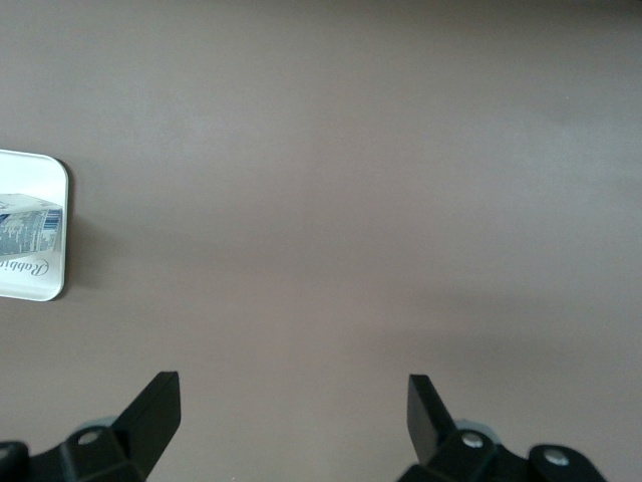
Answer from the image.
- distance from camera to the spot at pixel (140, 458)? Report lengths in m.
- about 0.118 m
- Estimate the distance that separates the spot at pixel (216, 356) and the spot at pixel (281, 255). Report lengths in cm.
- about 19.3 cm
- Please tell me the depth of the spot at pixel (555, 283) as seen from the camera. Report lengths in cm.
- about 58.1 cm
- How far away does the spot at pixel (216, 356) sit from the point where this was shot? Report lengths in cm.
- about 60.7 cm
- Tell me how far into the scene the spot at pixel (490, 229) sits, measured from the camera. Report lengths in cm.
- about 57.2 cm
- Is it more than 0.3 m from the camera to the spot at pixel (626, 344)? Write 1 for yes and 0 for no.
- 1
